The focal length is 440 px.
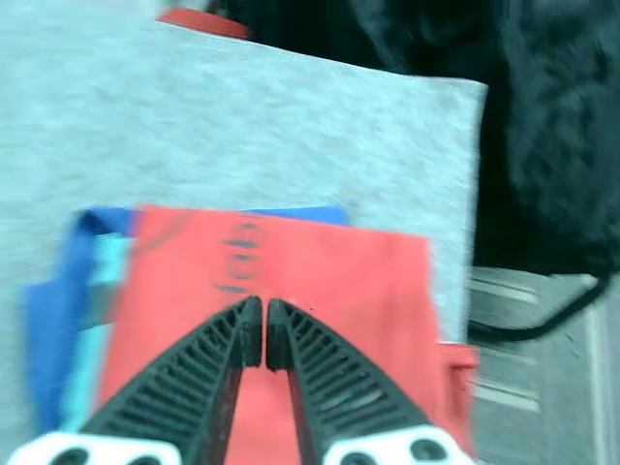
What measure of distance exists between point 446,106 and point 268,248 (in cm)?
18.3

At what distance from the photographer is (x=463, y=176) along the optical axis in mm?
293

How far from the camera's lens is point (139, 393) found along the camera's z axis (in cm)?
8.9

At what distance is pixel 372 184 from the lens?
11.35 inches

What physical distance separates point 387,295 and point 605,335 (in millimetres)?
1055

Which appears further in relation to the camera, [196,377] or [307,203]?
[307,203]

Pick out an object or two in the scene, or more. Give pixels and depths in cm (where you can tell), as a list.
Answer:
- black cable (535, 332)
- teal shirt (102, 281)
- red shirt (329, 281): 21.1 cm

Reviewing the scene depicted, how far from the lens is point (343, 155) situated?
296 millimetres

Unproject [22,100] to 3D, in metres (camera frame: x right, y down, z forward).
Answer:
(-0.194, -0.088, 0.303)

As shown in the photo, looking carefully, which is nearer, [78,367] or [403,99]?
[78,367]

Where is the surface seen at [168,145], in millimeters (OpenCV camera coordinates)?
(-91, -55, 293)

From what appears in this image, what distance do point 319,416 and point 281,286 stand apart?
12.4cm

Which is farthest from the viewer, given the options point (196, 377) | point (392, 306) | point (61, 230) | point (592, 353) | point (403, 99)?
point (592, 353)

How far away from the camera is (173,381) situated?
3.61 inches

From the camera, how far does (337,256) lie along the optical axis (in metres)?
0.216

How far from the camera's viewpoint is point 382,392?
90 millimetres

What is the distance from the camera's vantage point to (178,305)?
0.199 m

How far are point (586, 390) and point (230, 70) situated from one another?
1.045 m
